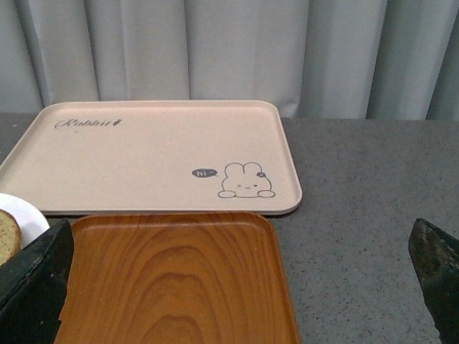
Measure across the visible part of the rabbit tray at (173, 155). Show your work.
Actual span ≈ 38.1 cm
Opposite edges: (5, 159), (290, 157)
Apparent span = √((290 − 5)² + (159 − 157)²) = 285 px
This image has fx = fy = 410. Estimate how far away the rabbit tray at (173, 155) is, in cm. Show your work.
Depth = focal length × actual span / apparent span = 410 × 38.1 / 285 = 54.8 cm
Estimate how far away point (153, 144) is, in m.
0.587
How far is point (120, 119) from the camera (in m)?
0.650
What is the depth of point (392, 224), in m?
0.448
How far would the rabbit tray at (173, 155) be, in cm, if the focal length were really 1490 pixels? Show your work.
Depth = focal length × actual span / apparent span = 1490 × 38.1 / 285 = 199.2 cm
